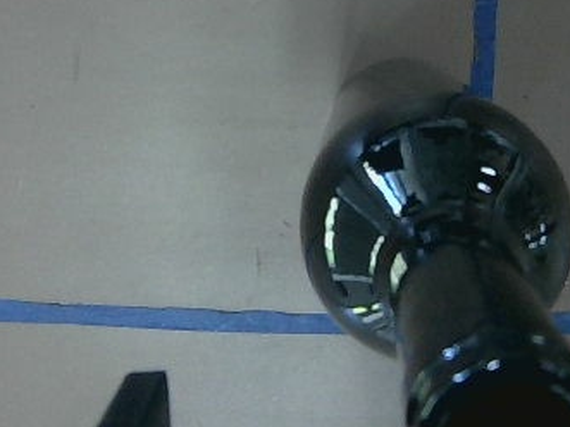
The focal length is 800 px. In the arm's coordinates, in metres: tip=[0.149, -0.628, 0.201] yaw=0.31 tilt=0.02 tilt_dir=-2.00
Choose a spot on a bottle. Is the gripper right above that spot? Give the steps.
Bottle: at (438, 228)
Spot straight below the gripper: (399, 326)
Offset right in the picture ≈ 0.008 m
Offset up in the picture ≈ 0.028 m
Picture right, in the arm's axes = (cos(yaw), sin(yaw)) = (cos(0.31), sin(0.31)) = (0.952, 0.305)
Picture up, in the arm's axes = (-sin(yaw), cos(yaw)) = (-0.305, 0.952)
Move = offset right × picture right + offset up × picture up = 0.008 × (0.952, 0.305) + 0.028 × (-0.305, 0.952) = (-0.001, 0.029) m
Target = tip + move = (0.149, -0.628) + (-0.001, 0.029) = (0.148, -0.599) m
Length of the move = √((-0.001)² + 0.029²) = 0.029 m
Lined up (within 0.02 m)? 0.029 ≥ 0.02, so no
